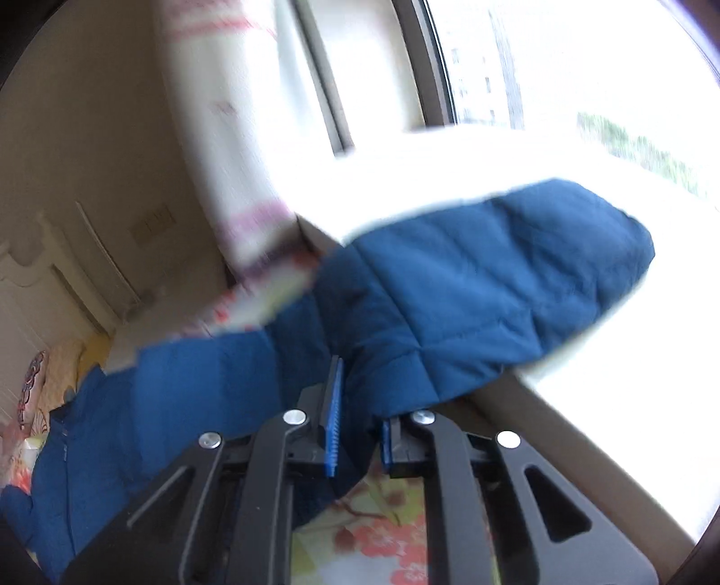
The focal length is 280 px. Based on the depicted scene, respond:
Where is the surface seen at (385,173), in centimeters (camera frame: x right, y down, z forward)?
(3.6, -17.1, 36.0)

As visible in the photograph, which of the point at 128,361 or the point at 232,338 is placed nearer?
the point at 232,338

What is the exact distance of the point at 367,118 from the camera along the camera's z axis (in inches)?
19.80

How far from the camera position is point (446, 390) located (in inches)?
3.90

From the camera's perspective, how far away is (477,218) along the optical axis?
0.177m

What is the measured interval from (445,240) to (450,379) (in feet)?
0.320

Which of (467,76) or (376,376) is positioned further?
(467,76)

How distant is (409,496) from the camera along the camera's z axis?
0.458ft

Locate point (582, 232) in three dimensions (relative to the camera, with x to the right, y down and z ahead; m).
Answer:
(0.141, -0.041, 0.132)

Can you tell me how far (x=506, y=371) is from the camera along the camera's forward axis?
0.119 meters

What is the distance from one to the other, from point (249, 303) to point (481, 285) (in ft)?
0.893

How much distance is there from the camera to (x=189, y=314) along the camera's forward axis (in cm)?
63.0

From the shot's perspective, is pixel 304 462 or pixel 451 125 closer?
pixel 304 462

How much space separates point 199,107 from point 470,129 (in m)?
0.523

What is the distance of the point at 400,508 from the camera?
0.135 metres

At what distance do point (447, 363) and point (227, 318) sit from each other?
0.288 metres

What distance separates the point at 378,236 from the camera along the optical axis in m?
0.190
